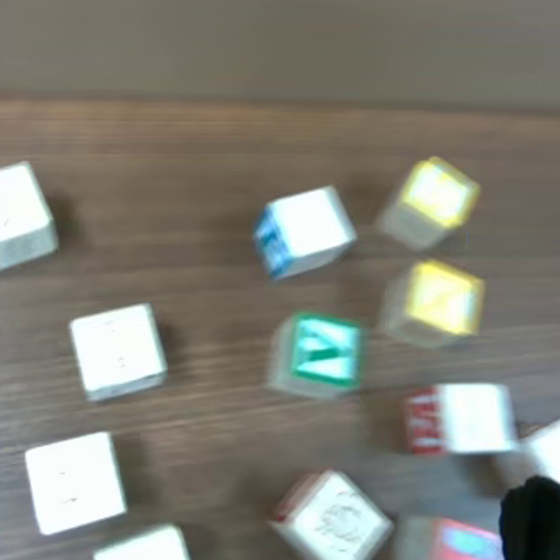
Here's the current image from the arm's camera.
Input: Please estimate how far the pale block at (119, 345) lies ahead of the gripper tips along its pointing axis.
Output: About 12.0cm along the axis.
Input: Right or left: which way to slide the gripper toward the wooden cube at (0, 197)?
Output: Looks like left.
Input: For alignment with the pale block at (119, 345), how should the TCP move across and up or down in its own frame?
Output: The gripper should go 5.2cm left and 3.7cm down.
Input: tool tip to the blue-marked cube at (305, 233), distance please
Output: Around 17.5cm to the blue-marked cube at (305, 233).
